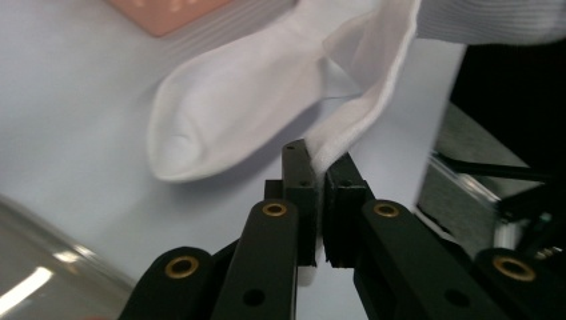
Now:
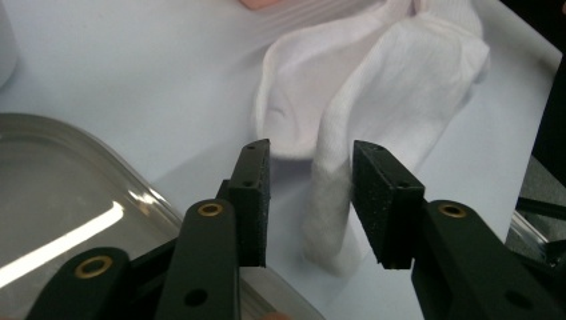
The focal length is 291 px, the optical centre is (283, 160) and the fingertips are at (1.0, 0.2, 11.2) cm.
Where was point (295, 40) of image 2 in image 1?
[197, 65]
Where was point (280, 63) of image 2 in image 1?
[185, 89]
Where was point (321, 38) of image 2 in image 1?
[226, 57]
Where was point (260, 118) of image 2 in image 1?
[152, 151]
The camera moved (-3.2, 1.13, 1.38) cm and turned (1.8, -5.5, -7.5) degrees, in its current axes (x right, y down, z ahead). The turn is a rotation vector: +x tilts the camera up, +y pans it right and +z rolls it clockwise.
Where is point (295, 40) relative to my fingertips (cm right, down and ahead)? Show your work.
Match in image 1: (197, 65)
Lens distortion: small
Without the rotation = (197, 65) rotated by (-1.8, 5.5, 7.5) degrees = (239, 69)
Shift in x = 239 - 295 = -56 px
Pixels from centre = 239 - 283 = -44 px
Depth = (focal length · move right - pixels from centre · move ahead) / shift = (291 · (-3.2) - (-44) · 1.38) / (-56) = (-931.2 - (-60.72)) / (-56) = -870.48 / (-56) = 15.5 cm
Right of the camera = (x - centre x) · depth / focal length = (295 - 283) · 15.5 / 291 = 0.6 cm
Down from the camera = (y - centre y) · depth / focal length = (40 - 160) · 15.5 / 291 = -6.4 cm
Offset = (right, down, depth) - fingertips = (0.6, -6.4, 15.5) - (1.0, 0.2, 11.2) = (-0.4, -6.6, 4.3) cm
Between the fingers? no
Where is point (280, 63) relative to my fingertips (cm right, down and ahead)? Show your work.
Match in image 1: (185, 89)
Lens distortion: small
Without the rotation = (185, 89) rotated by (-1.8, 5.5, 7.5) degrees = (225, 90)
Shift in x = 225 - 280 = -55 px
Pixels from centre = 225 - 283 = -58 px
Depth = (focal length · move right - pixels from centre · move ahead) / shift = (291 · (-3.2) - (-58) · 1.38) / (-55) = (-931.2 - (-80.04)) / (-55) = -851.16 / (-55) = 15.5 cm
Right of the camera = (x - centre x) · depth / focal length = (280 - 283) · 15.5 / 291 = -0.2 cm
Down from the camera = (y - centre y) · depth / focal length = (63 - 160) · 15.5 / 291 = -5.2 cm
Offset = (right, down, depth) - fingertips = (-0.2, -5.2, 15.5) - (1.0, 0.2, 11.2) = (-1.2, -5.4, 4.3) cm
Between the fingers? no
